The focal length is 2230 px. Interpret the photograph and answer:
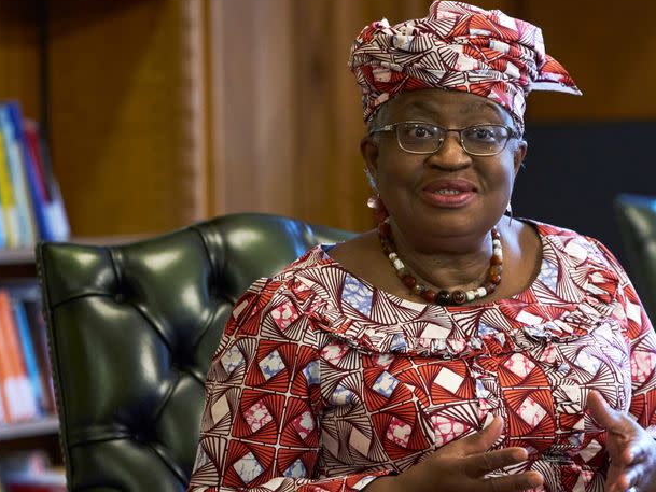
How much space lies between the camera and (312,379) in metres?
2.71

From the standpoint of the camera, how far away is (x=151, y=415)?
341cm

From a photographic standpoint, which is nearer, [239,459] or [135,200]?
[239,459]

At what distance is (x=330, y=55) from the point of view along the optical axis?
5.93 metres

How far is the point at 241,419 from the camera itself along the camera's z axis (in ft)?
8.83

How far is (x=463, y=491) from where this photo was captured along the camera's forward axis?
7.54 feet

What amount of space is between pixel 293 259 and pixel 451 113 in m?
0.90

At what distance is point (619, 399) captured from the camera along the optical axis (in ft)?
9.13

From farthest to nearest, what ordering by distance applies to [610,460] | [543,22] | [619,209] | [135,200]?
[543,22], [135,200], [619,209], [610,460]

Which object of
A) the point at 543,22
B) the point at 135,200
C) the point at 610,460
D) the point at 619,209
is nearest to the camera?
the point at 610,460

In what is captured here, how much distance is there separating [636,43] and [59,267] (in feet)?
10.4

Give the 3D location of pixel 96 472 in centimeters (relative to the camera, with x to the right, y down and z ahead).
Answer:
(-34, 33, 329)

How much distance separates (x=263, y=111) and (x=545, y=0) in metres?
1.23

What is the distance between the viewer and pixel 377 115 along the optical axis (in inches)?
113

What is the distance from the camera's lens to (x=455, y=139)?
279 centimetres

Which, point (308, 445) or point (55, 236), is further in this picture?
point (55, 236)

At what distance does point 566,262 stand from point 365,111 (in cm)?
35

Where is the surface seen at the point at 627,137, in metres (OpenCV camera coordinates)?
(0.83, -0.30, 6.16)

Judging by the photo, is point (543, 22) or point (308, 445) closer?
point (308, 445)

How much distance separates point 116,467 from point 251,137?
2513 mm

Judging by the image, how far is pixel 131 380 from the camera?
11.0 ft

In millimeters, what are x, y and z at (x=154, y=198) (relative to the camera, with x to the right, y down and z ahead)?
(-412, -113, 5312)

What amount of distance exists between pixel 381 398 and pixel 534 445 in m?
0.20
